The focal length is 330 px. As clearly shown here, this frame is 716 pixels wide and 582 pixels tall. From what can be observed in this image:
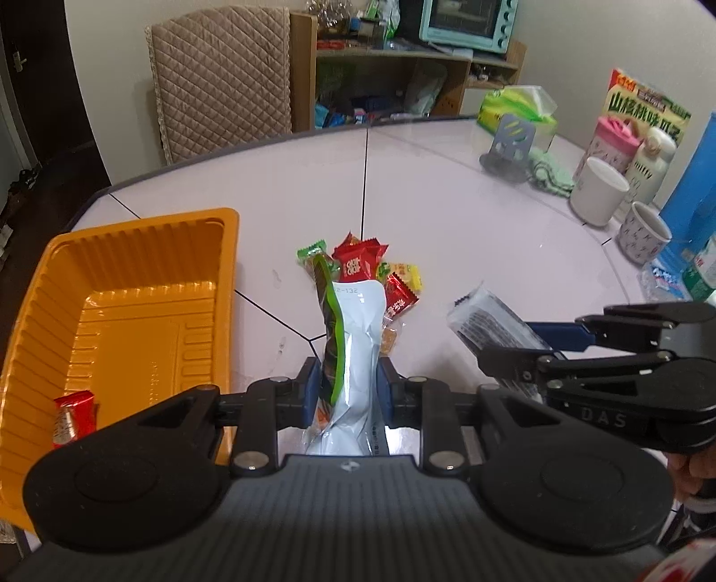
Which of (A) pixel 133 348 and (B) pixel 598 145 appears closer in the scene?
(A) pixel 133 348

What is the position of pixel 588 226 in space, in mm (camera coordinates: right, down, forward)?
(378, -89, 422)

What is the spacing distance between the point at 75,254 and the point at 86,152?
8.641 feet

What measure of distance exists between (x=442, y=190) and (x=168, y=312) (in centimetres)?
36.7

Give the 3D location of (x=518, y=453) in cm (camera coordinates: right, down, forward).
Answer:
(3.6, 3.6, 5.7)

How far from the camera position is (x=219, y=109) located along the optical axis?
34.67 inches

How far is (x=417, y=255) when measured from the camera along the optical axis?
0.349 m

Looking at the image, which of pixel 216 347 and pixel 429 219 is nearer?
pixel 216 347

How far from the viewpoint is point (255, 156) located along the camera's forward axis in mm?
458

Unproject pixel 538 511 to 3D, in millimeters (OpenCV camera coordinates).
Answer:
(32, 39, 40)

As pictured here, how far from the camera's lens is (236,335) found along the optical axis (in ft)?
0.901

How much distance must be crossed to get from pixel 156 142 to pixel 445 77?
114.3 centimetres

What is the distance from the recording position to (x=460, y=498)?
4.8cm

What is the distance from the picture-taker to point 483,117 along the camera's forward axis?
58.7 cm

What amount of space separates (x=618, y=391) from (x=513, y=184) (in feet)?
1.465

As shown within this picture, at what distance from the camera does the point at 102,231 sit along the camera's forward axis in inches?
9.83

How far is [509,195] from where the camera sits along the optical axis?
1.455ft

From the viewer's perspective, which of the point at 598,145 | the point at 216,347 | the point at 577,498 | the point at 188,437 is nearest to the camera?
the point at 577,498

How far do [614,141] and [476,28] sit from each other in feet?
2.978

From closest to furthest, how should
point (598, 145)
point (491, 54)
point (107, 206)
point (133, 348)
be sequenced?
1. point (133, 348)
2. point (107, 206)
3. point (598, 145)
4. point (491, 54)

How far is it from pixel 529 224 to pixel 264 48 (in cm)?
89.7

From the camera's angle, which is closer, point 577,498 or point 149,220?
point 577,498

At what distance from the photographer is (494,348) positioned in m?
0.177
